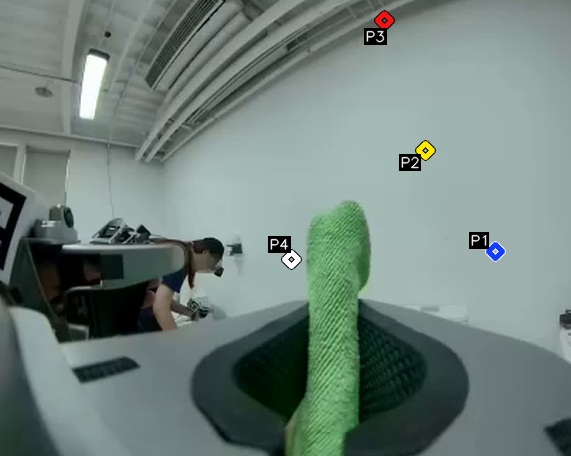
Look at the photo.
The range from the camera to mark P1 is 74 cm.
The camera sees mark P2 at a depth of 95 cm.
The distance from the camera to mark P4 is 167 cm.
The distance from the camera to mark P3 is 100 cm.
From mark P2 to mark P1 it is 66 cm.
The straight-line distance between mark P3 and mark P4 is 197 cm.
